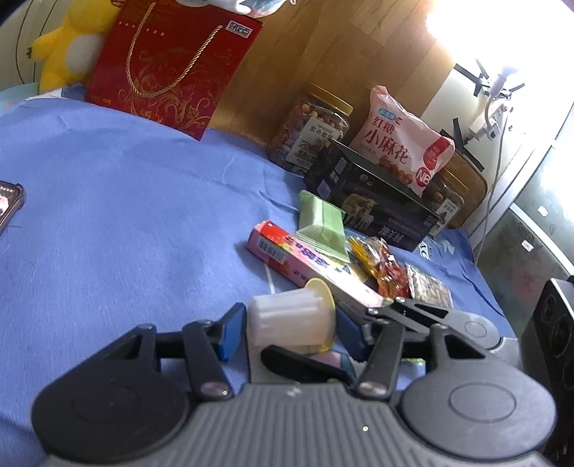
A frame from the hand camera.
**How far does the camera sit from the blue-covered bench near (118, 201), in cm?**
It's roughly 17.4 cm from the lens.

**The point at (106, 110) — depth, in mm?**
247 mm or so.

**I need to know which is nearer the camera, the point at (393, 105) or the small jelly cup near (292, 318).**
The small jelly cup near (292, 318) is the nearer one.

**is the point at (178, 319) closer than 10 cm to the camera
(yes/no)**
No

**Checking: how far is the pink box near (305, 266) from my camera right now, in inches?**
The camera is 8.0 in from the pink box near (305, 266).

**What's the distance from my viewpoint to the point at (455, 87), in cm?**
About 46.9 cm from the camera.

